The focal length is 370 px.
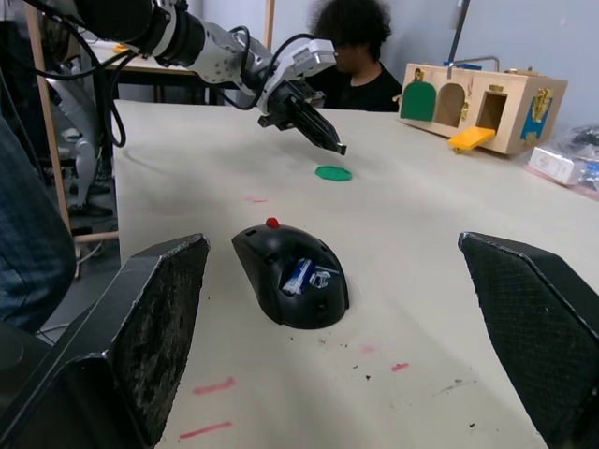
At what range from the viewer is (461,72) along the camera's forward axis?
693 mm

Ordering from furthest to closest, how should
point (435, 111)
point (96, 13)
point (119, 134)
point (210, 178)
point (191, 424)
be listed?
point (435, 111) → point (119, 134) → point (210, 178) → point (96, 13) → point (191, 424)

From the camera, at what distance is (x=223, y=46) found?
0.444m

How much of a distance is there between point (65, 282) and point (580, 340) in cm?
77.3

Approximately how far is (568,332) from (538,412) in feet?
0.067

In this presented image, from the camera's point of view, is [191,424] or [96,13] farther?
[96,13]

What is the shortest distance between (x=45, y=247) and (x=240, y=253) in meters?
0.507

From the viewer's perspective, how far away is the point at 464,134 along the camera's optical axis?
0.676 meters

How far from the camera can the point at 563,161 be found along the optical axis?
21.78 inches

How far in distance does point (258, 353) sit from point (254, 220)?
163mm

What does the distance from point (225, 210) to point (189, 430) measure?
0.226 meters

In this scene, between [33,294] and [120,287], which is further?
[33,294]

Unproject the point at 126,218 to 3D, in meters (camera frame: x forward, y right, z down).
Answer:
(0.323, -0.150, -0.005)

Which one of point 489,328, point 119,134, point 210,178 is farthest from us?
point 119,134

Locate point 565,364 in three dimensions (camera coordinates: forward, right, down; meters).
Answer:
(0.064, 0.048, 0.025)

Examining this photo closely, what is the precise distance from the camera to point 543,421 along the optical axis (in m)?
0.070

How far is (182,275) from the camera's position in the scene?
8.5cm

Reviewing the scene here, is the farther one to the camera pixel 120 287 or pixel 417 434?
pixel 417 434

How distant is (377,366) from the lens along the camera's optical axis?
0.653 ft

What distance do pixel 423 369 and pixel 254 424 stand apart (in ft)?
0.316

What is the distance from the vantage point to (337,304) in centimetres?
23.1

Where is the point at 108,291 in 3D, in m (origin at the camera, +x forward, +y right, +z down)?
(0.066, -0.034, 0.012)

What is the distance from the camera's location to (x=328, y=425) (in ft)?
0.539
